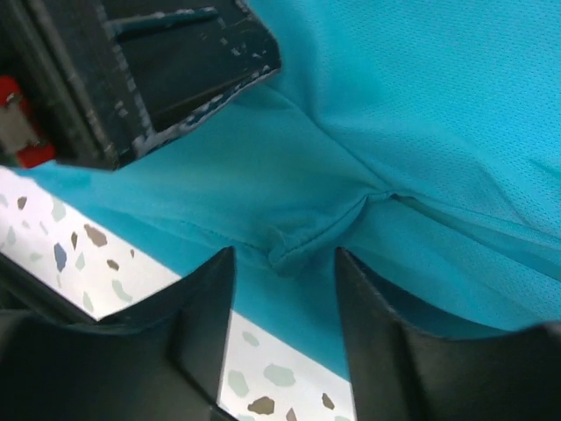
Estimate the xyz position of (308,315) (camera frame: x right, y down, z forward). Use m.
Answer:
(0.010, 0.048, 0.167)

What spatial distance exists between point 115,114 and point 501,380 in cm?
7.3

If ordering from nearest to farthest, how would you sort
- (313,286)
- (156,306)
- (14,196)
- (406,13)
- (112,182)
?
1. (156,306)
2. (406,13)
3. (313,286)
4. (112,182)
5. (14,196)

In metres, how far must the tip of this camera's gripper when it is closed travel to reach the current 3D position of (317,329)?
0.044

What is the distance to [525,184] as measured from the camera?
0.128 m

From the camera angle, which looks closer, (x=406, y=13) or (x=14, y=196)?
(x=406, y=13)

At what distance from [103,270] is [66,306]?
0.052m

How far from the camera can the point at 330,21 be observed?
0.140 metres

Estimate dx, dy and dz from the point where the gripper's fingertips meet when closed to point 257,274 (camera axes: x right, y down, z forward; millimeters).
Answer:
(-14, 11, 23)

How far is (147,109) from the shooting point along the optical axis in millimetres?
74

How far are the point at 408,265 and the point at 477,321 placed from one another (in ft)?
0.124

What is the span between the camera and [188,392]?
0.079 metres

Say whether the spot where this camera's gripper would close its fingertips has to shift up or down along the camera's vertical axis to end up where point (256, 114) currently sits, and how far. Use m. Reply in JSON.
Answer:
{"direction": "up", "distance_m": 0.063}

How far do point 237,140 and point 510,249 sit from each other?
124 millimetres

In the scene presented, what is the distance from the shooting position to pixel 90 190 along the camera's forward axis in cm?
20.4

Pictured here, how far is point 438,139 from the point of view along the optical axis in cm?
13.6

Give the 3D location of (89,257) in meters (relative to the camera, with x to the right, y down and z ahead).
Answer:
(-0.136, 0.028, 0.235)

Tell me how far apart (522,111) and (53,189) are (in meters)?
0.257

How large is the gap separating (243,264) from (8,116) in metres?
0.119

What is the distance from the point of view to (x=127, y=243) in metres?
0.219

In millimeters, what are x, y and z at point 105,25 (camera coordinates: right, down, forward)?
(-33, -34, 61)

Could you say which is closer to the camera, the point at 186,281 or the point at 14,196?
the point at 186,281

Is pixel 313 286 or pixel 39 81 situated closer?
pixel 39 81

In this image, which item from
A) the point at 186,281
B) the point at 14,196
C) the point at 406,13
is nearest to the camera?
the point at 186,281

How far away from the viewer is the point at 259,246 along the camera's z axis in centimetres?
16.8

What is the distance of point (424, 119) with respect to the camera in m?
0.138

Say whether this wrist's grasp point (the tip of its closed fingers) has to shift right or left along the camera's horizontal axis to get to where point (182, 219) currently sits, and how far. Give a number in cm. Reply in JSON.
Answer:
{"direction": "left", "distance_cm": 5.4}
